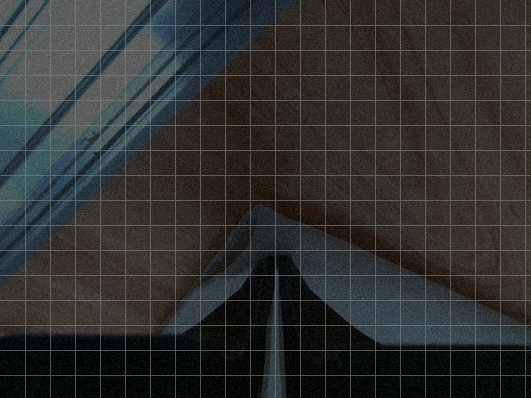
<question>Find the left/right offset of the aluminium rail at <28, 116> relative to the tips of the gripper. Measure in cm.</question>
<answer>7.2 cm to the left</answer>
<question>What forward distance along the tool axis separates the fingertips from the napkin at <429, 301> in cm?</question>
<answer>approximately 0.6 cm</answer>
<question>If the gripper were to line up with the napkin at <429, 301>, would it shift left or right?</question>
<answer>right</answer>
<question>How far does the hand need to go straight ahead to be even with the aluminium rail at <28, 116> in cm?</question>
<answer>approximately 1.1 cm</answer>
